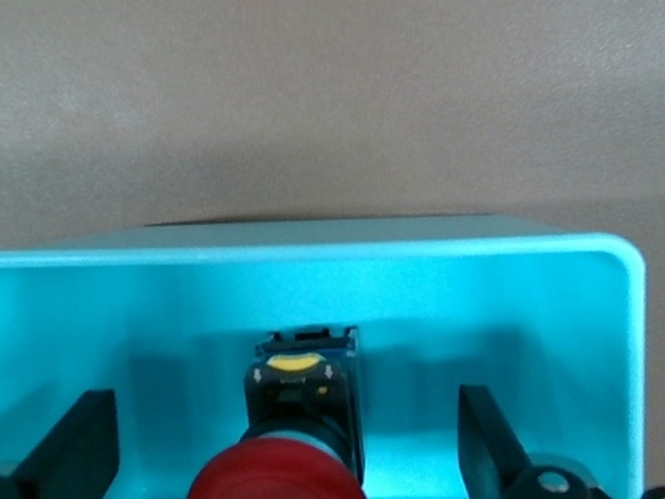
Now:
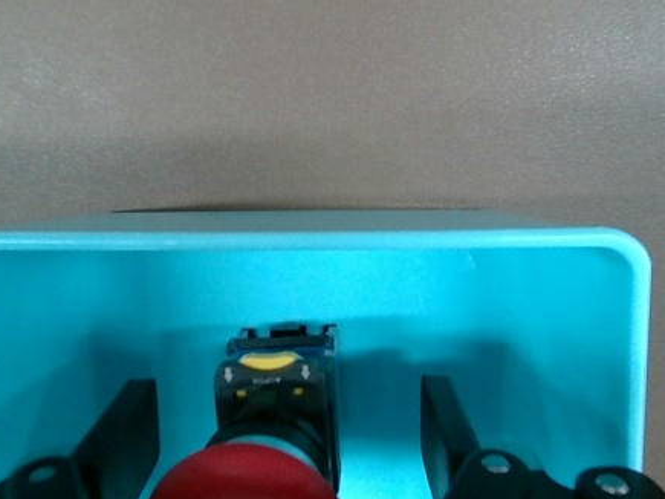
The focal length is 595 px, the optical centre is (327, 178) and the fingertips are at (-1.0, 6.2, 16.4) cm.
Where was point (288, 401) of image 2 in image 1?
[313, 399]
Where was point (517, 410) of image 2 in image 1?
[532, 404]
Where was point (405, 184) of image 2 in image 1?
[420, 192]
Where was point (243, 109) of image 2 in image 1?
[264, 126]
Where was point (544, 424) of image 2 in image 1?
[556, 415]
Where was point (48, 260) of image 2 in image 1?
[88, 275]
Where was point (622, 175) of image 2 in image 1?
[628, 178]
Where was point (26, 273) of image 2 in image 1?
[70, 285]
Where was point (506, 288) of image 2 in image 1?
[518, 289]
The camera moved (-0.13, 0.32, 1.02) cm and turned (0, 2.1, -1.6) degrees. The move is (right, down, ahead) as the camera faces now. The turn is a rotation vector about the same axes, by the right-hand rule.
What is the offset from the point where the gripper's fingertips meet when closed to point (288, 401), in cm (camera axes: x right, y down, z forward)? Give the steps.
Match in image 1: (313, 399)
Lens distortion: small
Without the rotation = (313, 399) rotated by (0, -2.1, 1.6) degrees = (285, 399)
Shift in x = 285 - 288 = -3 px, too small to triangulate
Depth by eye ≈ 13.4 cm
Right of the camera = (x - centre x) × depth / focal length = (288 - 327) × 13.4 / 595 = -0.9 cm
Down from the camera = (y - centre y) × depth / focal length = (401 - 178) × 13.4 / 595 = 5.0 cm
Offset = (right, down, depth) - fingertips = (-0.9, 5.0, 13.4) - (-1.0, 6.2, 16.4) = (0.1, -1.2, -3.0) cm
Would the fingertips close on that exact spot? maybe
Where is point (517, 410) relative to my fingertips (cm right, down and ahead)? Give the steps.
Match in image 1: (532, 404)
Lens distortion: small
Without the rotation = (532, 404) rotated by (0, -2.1, 1.6) degrees = (502, 407)
Shift in x = 502 - 517 = -15 px
Pixels from centre = 502 - 327 = 175 px
Depth = (focal length × move right - pixels from centre × move ahead) / shift = (595 × (-0.13) - 175 × 1.02) / (-15) = (-77.35 - 178.5) / (-15) = -255.85 / (-15) = 17.1 cm
Right of the camera = (x - centre x) × depth / focal length = (517 - 327) × 17.1 / 595 = 5.5 cm
Down from the camera = (y - centre y) × depth / focal length = (410 - 178) × 17.1 / 595 = 6.7 cm
Offset = (right, down, depth) - fingertips = (5.5, 6.7, 17.1) - (-1.0, 6.2, 16.4) = (6.5, 0.5, 0.7) cm
Would the fingertips close on that exact spot? no
